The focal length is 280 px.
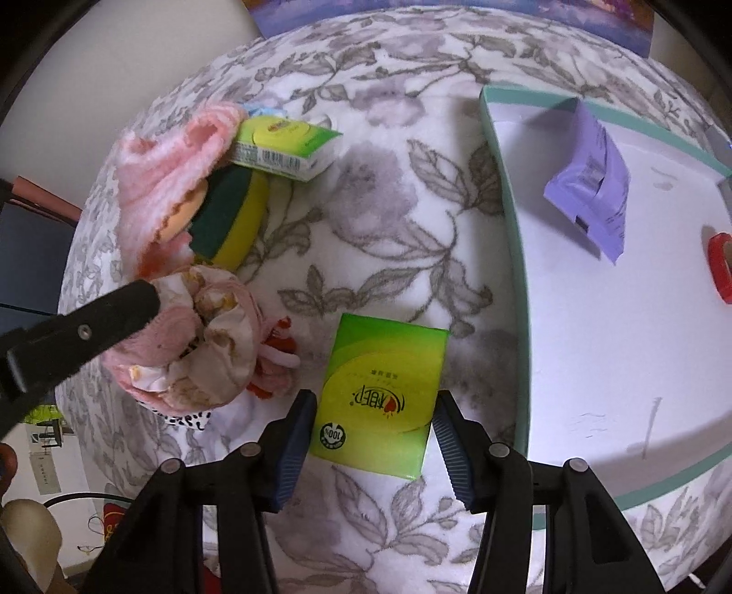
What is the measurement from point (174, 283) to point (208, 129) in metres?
0.082

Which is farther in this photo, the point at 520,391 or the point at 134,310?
the point at 520,391

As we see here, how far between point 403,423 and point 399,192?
121mm

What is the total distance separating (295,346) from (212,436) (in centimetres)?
9.4

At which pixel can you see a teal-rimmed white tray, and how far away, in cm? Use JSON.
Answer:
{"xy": [518, 256], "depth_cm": 10.7}

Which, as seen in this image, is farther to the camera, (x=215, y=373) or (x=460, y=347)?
(x=460, y=347)

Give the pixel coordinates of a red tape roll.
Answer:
(721, 261)

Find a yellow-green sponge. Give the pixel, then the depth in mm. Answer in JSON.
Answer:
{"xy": [234, 215], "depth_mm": 139}

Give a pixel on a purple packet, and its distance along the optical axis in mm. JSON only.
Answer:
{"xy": [590, 183], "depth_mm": 80}

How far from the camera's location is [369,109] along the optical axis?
161 millimetres

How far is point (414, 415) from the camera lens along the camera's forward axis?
0.330 ft

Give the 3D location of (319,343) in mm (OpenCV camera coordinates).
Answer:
(-28, 11, 148)

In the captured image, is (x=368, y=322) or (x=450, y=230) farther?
(x=450, y=230)

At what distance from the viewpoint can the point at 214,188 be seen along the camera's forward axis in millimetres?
140

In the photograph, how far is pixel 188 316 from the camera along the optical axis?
10.4cm

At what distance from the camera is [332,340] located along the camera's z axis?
0.146 metres

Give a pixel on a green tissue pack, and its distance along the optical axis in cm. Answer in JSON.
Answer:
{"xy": [384, 375], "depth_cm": 10.4}

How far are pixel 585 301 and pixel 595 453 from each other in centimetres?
8.2

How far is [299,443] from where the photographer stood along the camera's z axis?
0.090 meters

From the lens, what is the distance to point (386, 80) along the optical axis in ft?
0.531

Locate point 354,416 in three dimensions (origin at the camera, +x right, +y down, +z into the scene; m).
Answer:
(-0.006, 0.036, 0.103)

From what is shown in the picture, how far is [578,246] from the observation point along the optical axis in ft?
0.381
